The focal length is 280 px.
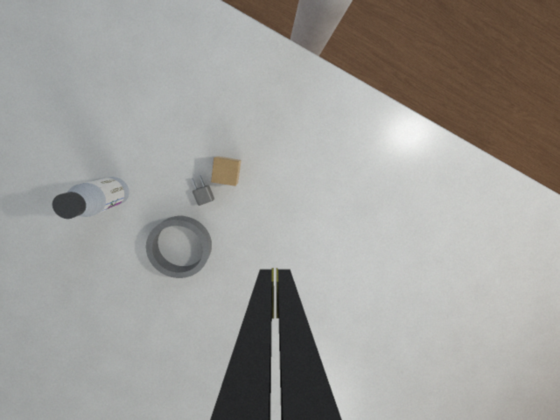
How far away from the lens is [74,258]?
454mm

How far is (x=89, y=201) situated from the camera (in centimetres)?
34.6

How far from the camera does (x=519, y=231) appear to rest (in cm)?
47.8

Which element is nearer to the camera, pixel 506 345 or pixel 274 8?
pixel 506 345

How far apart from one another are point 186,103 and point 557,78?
1384 mm

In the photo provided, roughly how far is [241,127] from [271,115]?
47 millimetres

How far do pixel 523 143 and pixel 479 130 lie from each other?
0.190 m

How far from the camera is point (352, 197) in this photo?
1.480 ft

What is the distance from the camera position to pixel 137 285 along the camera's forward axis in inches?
18.49

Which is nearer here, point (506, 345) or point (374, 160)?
point (374, 160)

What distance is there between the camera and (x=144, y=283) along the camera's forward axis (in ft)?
1.540

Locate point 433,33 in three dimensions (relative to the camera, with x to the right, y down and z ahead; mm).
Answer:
(544, -625, 1006)

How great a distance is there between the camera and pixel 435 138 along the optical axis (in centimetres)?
43.6

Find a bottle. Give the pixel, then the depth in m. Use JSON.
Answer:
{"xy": [91, 198], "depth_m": 0.348}

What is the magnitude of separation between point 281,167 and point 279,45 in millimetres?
168

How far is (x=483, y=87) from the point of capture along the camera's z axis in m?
1.056

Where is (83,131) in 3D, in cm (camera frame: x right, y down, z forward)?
(-28.4, -11.3, 41.1)

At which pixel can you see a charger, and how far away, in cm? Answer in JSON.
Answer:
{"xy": [202, 193], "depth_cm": 42.3}

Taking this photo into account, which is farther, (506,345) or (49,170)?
(506,345)

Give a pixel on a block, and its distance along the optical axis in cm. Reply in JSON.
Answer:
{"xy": [226, 171], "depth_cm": 39.8}
